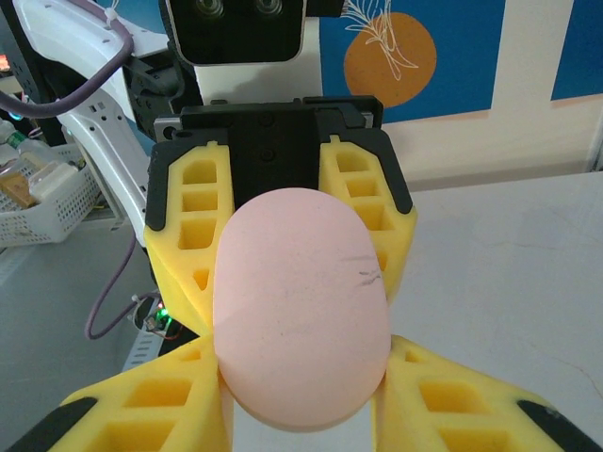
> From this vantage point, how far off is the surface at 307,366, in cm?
7.7 cm
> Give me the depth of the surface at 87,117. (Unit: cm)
40.8 cm
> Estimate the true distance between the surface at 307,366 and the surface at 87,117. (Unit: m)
0.434 m
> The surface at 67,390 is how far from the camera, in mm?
491 mm
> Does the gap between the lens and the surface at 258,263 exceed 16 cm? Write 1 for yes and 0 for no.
0
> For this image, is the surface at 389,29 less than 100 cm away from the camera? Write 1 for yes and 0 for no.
1
